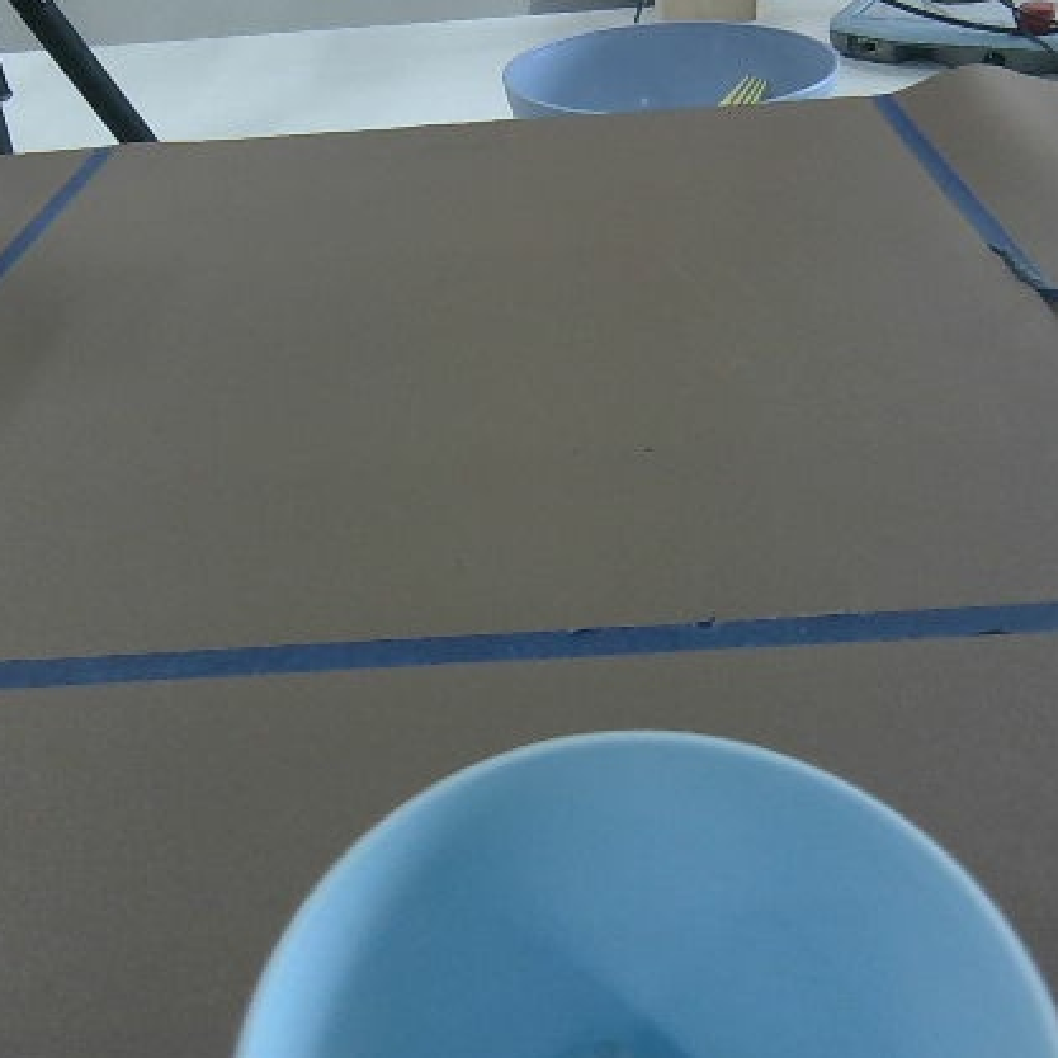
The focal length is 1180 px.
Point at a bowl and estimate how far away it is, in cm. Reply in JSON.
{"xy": [681, 64], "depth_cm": 76.9}
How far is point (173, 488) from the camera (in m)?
0.347
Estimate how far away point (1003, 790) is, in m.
0.237
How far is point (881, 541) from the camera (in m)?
0.304
